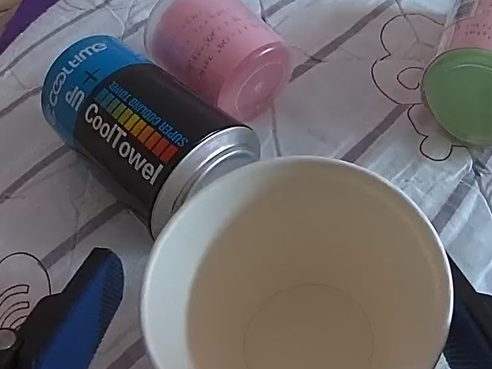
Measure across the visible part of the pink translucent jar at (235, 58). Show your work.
True span ≈ 8.6 cm
Opposite edges: (161, 2), (279, 92)
Apparent span = √((279 - 161)² + (92 - 2)²) = 148 px
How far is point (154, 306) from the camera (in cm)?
9.2
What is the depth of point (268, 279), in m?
0.116
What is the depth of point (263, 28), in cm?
22.2
